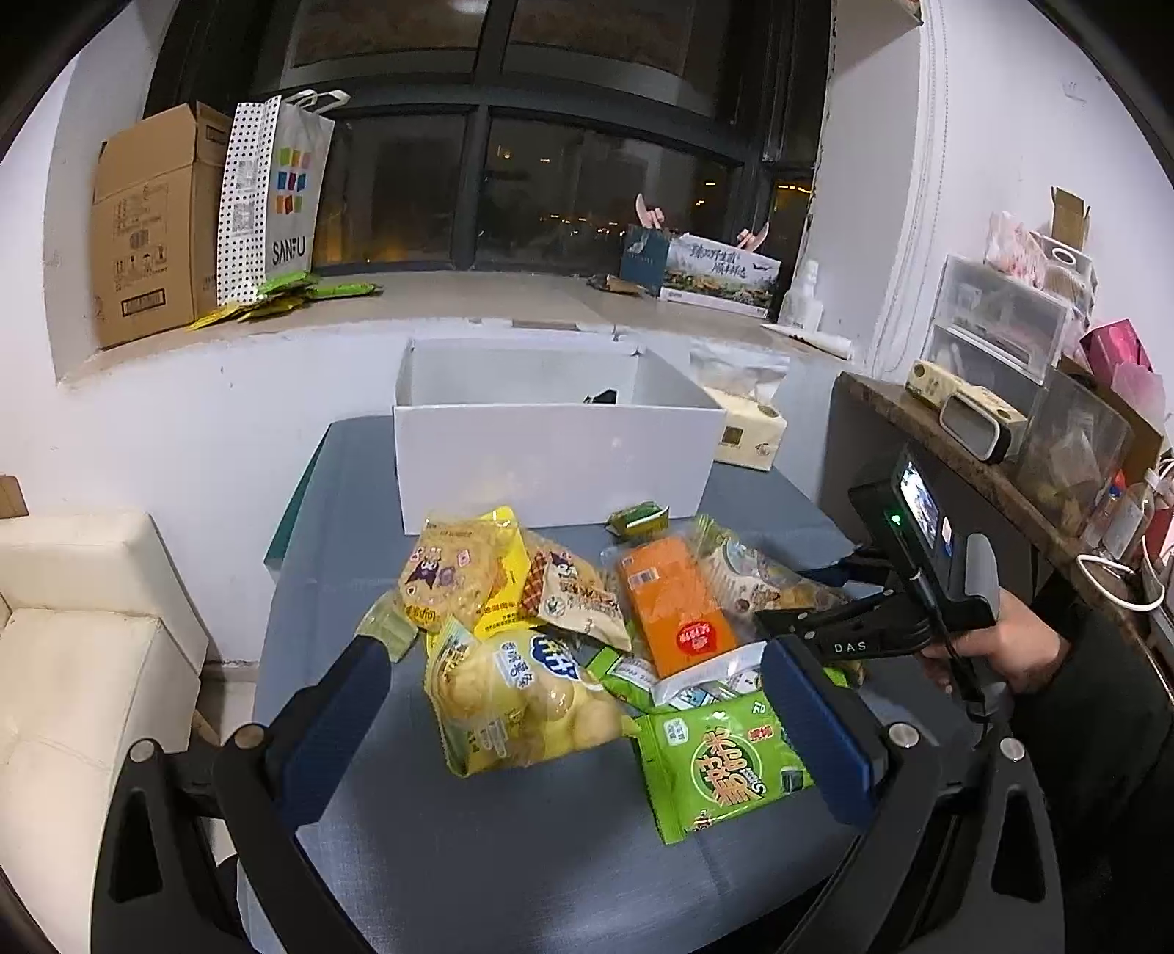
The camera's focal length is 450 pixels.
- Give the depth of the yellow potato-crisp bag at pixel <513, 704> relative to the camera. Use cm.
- ~20.6 cm
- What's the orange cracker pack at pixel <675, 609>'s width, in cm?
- ~5.8 cm
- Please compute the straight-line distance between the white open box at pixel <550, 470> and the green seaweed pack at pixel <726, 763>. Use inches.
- ~10.0 in
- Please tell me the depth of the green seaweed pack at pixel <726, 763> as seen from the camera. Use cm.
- ~21.3 cm
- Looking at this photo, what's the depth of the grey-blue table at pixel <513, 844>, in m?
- ~0.184 m
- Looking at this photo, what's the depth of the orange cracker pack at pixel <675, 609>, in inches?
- ~11.5 in
